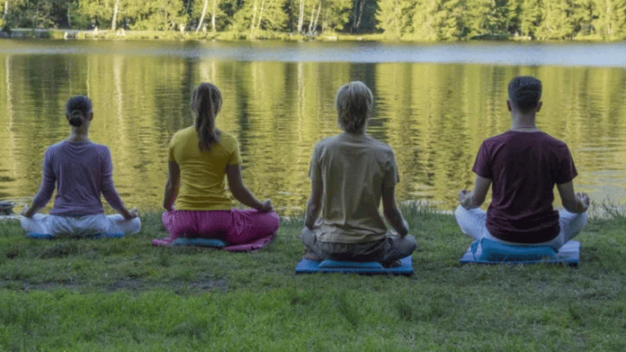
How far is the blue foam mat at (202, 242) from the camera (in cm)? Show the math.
Endpoints: (173, 240), (225, 243)
True size ≈ 37.9 cm
Size in the image = sqrt((225 - 173)^2 + (243 - 240)^2) = 52 px
Focal length ≈ 890 px
Depth = focal length * true size / size in the image = 890 * 37.9 / 52 = 648.7 cm
